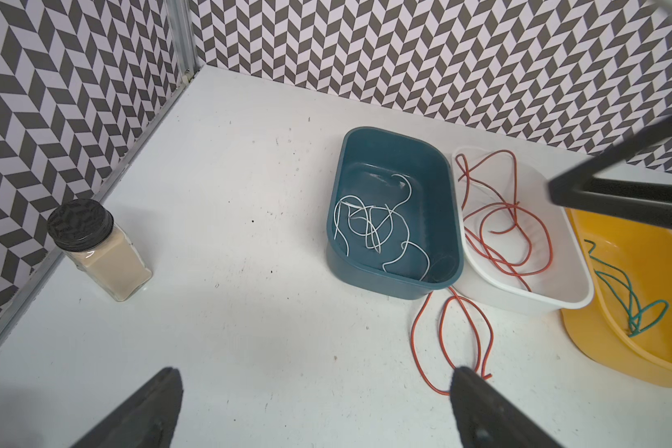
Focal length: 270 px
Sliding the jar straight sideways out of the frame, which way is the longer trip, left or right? right
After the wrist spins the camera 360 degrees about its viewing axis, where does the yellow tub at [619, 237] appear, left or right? right
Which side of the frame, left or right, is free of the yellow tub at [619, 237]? left
